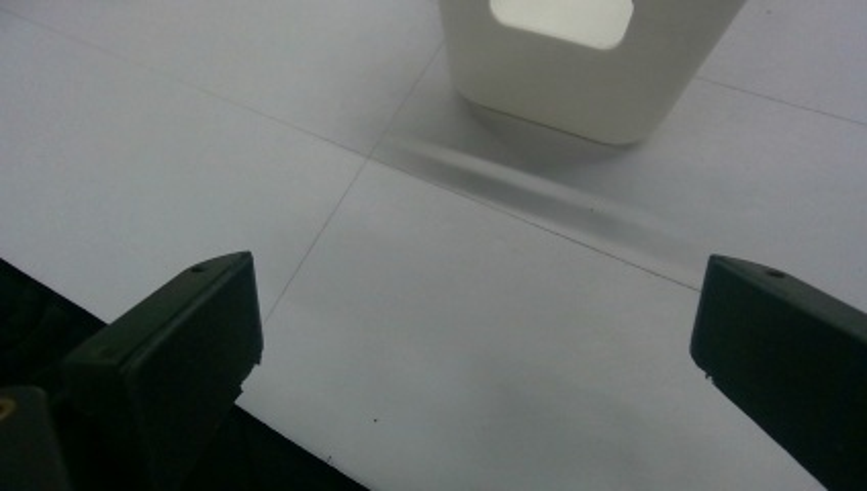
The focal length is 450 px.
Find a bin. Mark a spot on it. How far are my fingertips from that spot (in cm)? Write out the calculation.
Where the fingertips would meet: pixel (467, 271), depth ≈ 11.2 cm
Bin: pixel (573, 93), depth ≈ 15.6 cm
Ahead = object depth − fingertip depth = 15.6 − 11.2 = 4.4 cm
Right of the fingertips ≈ 4.1 cm
Down from the fingertips ≈ -6.0 cm
Straight-line distance = √(ahead² + right² + down²) = √(4.4² + 4.1² + (-6.0)²) = 8.5 cm
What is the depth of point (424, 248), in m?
0.175
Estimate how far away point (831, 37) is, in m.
0.192
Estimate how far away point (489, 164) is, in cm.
18.5
